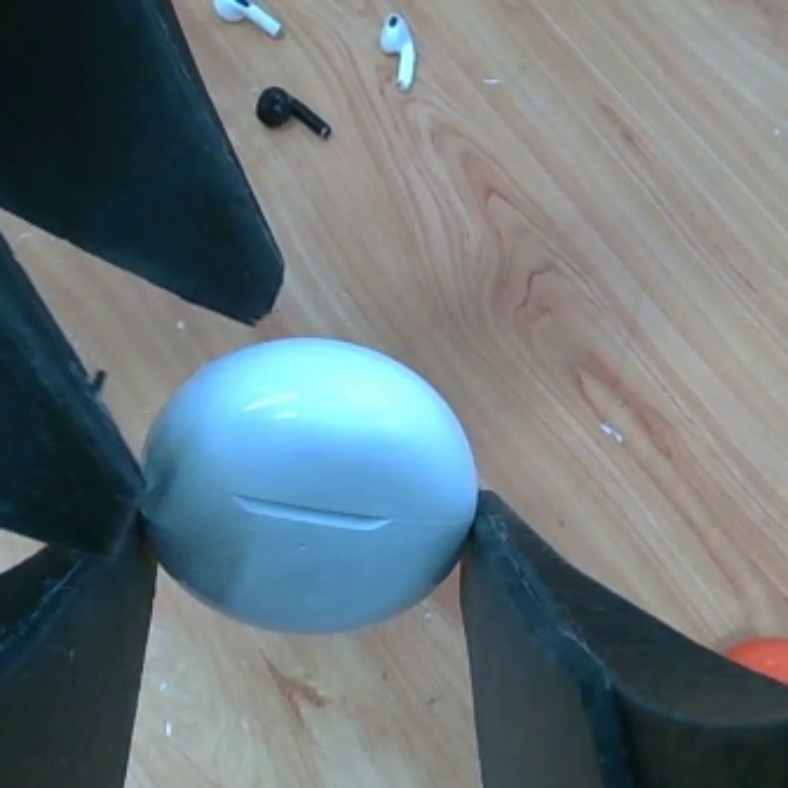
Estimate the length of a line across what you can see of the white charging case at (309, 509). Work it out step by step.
Real size ≈ 4.2 cm
Endpoints: (309, 338), (309, 632)
Apparent size = 632 − 338 = 294 px
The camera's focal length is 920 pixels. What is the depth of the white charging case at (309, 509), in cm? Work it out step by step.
Distance from the camera = focal length × real size / apparent size = 920 × 4.2 / 294 = 13.1 cm
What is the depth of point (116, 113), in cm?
15.6
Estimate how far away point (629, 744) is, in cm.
6.3
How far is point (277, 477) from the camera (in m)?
0.119
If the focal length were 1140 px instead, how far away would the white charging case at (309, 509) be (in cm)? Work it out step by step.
Distance from the camera = focal length × real size / apparent size = 1140 × 4.2 / 294 = 16.3 cm
